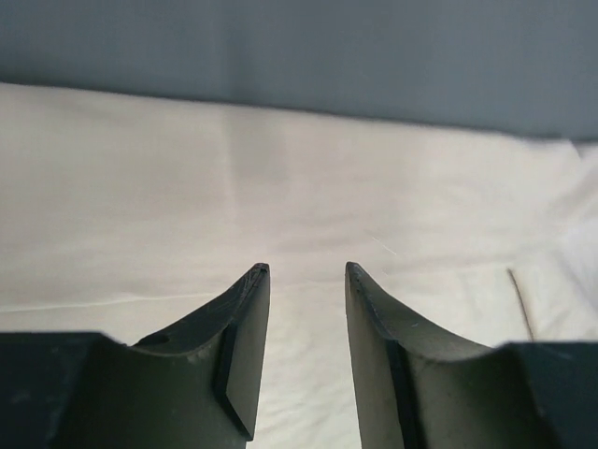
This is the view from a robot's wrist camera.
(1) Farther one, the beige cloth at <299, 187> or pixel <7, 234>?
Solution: I'd go with the beige cloth at <299, 187>.
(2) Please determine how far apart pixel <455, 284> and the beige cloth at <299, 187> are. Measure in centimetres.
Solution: Straight line: 17.3 centimetres.
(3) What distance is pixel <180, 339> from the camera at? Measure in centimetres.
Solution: 7.4 centimetres from the camera.
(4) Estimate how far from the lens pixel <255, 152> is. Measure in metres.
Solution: Estimated at 0.201 metres.
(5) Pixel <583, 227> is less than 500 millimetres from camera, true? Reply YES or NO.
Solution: YES
